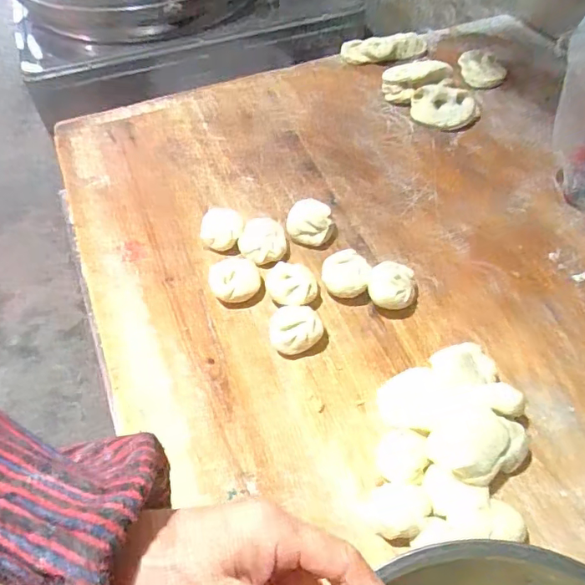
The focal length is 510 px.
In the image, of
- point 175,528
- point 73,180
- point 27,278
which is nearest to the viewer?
point 175,528

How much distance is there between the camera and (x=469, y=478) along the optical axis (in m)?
0.405

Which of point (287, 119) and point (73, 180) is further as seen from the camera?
point (287, 119)

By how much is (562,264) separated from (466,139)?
0.748ft

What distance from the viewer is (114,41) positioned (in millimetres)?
1146

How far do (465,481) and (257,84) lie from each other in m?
0.632

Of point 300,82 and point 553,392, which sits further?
point 300,82

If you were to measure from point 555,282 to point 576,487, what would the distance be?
8.73 inches

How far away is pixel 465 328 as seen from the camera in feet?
1.714

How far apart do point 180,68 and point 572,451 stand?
1094 mm

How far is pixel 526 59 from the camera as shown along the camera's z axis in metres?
0.812

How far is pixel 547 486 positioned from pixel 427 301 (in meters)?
0.203

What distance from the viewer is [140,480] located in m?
0.226

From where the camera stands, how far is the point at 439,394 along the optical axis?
447 mm

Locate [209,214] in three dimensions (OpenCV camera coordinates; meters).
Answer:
(-0.096, -0.090, 0.588)

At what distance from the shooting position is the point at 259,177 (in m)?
0.663

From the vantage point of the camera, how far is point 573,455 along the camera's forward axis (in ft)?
1.470

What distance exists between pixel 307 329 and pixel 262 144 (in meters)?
0.322

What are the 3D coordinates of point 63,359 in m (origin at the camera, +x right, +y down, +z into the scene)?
(-0.677, 0.198, 1.507)

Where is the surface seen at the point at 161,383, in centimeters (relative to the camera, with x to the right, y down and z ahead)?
(-12.7, 8.8, 49.5)

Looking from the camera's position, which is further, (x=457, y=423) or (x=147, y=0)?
(x=147, y=0)

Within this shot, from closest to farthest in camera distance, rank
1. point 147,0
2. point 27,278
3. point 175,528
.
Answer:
point 175,528 < point 147,0 < point 27,278

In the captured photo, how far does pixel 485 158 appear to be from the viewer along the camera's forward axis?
67.4 cm
